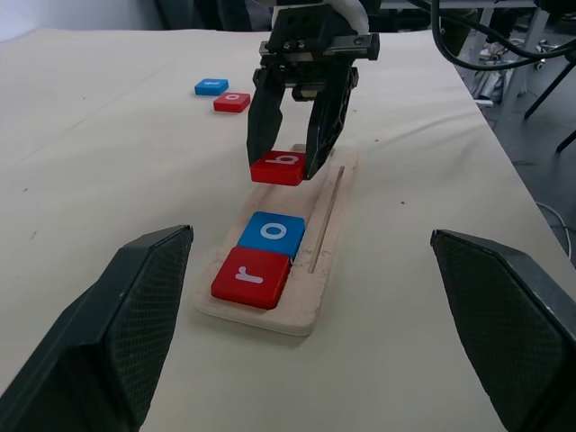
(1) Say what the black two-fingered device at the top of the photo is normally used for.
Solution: Gripping and moving objects
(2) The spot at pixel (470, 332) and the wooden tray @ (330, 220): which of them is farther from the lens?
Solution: The wooden tray @ (330, 220).
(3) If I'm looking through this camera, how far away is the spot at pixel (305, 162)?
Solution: 8.2 inches.
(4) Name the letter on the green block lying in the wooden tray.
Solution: There is no green block in the tray; the blocks lying in it are red and blue.
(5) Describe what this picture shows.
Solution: A robot gripper holds a red lettered block above a wooden tray that has a blue block and a red block in it, on a pale tabletop with two more blocks further back.
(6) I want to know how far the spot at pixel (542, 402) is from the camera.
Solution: 2.4 inches.
